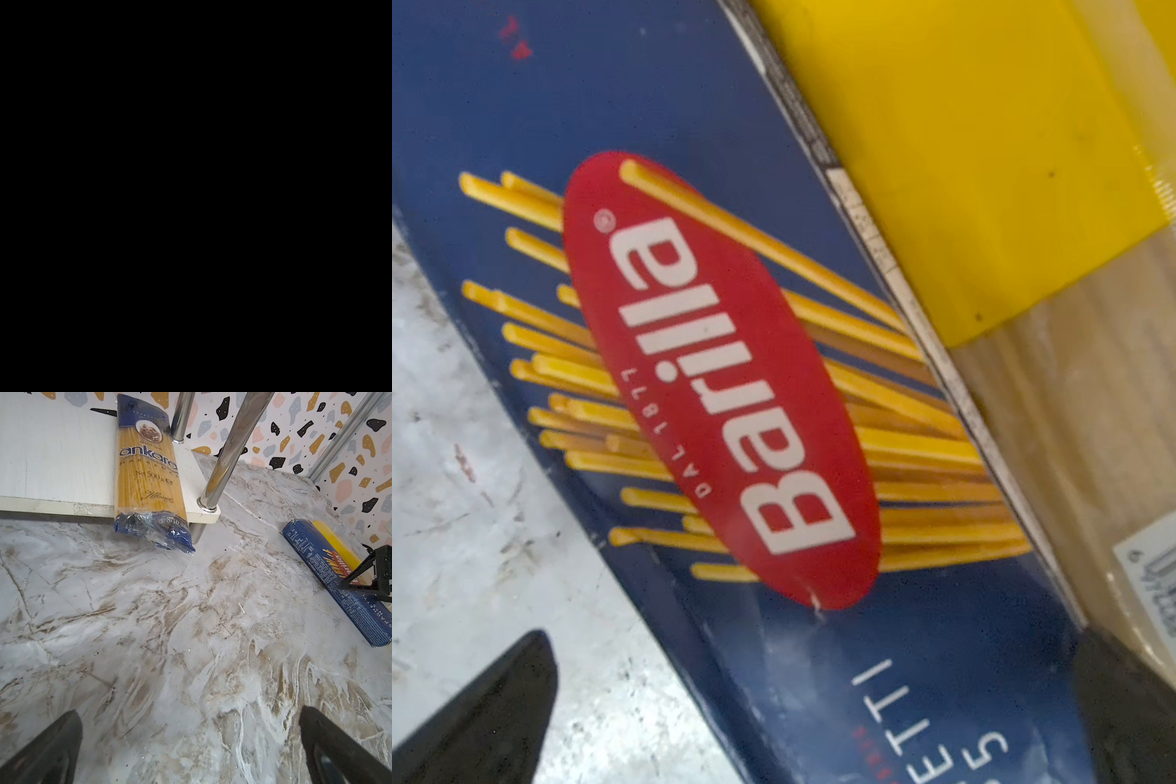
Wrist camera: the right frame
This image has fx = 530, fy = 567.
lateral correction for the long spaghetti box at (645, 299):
Left
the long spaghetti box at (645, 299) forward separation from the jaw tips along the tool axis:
2 cm
